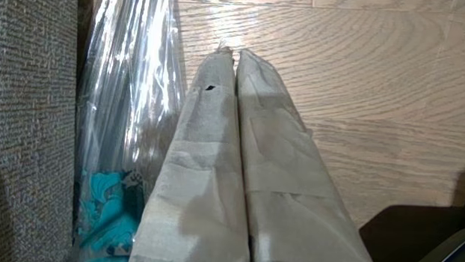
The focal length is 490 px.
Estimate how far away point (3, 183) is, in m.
0.302
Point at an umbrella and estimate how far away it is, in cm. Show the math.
Location: (131, 81)
Edges: (84, 68), (182, 73)
Apparent span = √((182 − 84)² + (73 − 68)²) = 98 px
Real span ≈ 11.1 cm
Distance from the camera = focal length × real span / apparent span = 490 × 11.1 / 98 = 55.5 cm
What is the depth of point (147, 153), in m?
0.519
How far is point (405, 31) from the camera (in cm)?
58.3
